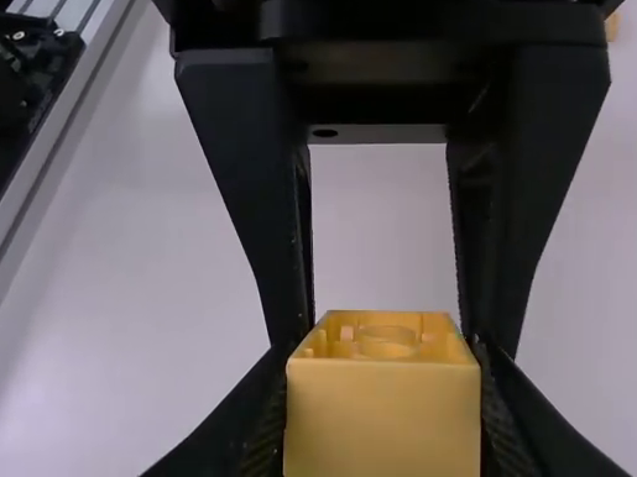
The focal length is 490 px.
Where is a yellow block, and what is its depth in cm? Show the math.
Pixel: (385, 383)
Edge pixels: (287, 394), (479, 394)
Size in pixels = 479 - 287 = 192 px
Physical size: about 3.0 cm
Distance from the camera = focal length * physical size / size in pixels = 490 * 3.0 / 192 = 7.7 cm
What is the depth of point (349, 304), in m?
0.321
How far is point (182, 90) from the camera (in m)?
0.088
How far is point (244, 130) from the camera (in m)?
0.090
